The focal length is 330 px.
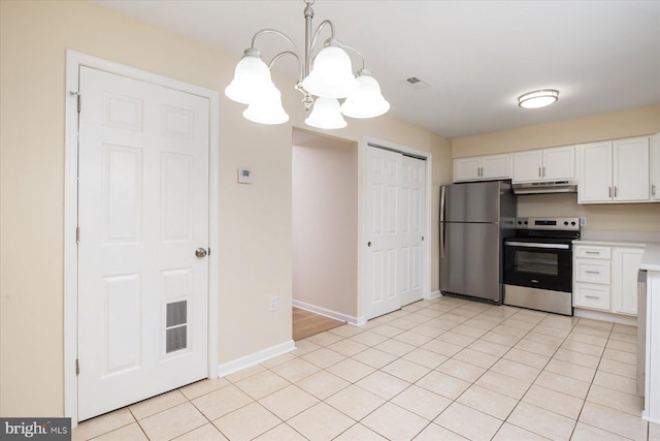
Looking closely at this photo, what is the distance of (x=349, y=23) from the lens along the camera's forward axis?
2.10 metres

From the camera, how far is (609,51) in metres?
2.41

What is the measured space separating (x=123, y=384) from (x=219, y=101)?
2005 millimetres

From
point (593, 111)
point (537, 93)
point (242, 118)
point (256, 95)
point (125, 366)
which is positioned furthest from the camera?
point (593, 111)

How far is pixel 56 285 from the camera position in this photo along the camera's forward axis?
181 centimetres

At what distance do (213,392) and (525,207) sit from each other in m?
4.66

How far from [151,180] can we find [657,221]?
17.2ft

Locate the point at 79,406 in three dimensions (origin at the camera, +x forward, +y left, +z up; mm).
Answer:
(1880, 1443, -1071)

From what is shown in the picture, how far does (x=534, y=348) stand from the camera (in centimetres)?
299

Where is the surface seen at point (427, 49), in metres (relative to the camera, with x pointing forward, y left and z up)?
(2.43, -0.73, 1.28)

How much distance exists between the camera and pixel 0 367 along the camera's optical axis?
1.65m

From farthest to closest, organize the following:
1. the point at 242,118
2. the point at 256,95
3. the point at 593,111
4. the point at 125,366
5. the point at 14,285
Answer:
the point at 593,111 > the point at 242,118 > the point at 125,366 > the point at 14,285 > the point at 256,95

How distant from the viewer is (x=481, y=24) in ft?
6.92

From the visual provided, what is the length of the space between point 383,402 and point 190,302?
1483 mm

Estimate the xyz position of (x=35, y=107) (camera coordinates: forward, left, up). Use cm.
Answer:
(174, 158, 60)

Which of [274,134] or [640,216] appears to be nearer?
[274,134]

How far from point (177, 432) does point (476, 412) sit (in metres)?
1.77

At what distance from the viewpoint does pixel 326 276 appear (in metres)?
4.02

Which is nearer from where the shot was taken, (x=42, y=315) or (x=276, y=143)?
(x=42, y=315)

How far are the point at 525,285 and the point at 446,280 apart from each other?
103 centimetres

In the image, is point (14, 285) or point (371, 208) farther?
point (371, 208)

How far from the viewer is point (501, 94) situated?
10.8ft

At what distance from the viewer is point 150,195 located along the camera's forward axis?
213 cm
